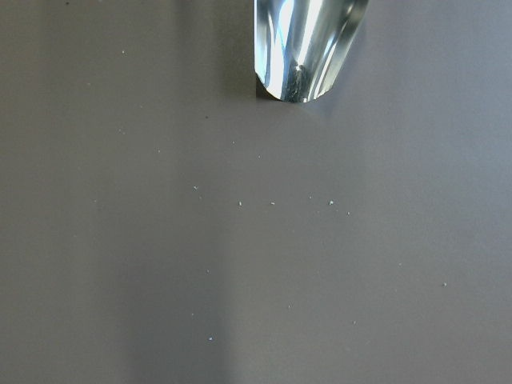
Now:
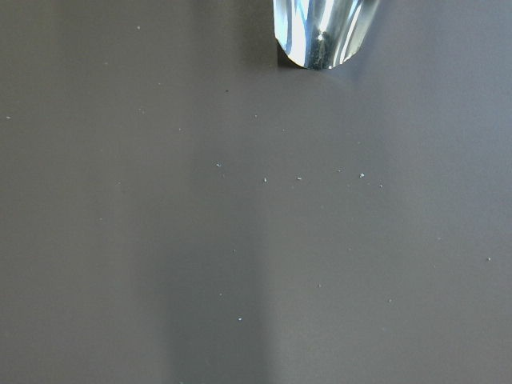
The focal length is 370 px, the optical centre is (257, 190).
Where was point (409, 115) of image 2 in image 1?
[375, 149]
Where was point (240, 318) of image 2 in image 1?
[210, 338]
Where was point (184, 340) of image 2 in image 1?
[154, 359]
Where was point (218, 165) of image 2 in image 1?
[196, 187]
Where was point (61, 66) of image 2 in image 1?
[43, 83]
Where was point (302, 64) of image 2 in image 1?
[279, 97]
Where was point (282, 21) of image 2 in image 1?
[261, 53]
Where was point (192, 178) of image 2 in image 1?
[169, 199]
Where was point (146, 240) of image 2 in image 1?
[121, 259]
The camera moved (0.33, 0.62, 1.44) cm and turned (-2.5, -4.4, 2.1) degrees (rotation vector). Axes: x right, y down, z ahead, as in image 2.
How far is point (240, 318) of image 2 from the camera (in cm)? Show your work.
In image 1: (210, 338)
Lens distortion: small
Without the rotation = (210, 338) rotated by (2.5, 4.4, -2.1) degrees = (244, 320)
Parallax in x = 244 − 240 = 4 px, too small to triangulate
Depth by eye ≈ 31.7 cm
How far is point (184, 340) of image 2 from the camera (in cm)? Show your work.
In image 1: (154, 359)
Lens distortion: small
Without the rotation = (154, 359) rotated by (2.5, 4.4, -2.1) degrees = (191, 340)
Parallax in x = 191 − 184 = 7 px, too small to triangulate
Depth by eye ≈ 32.1 cm
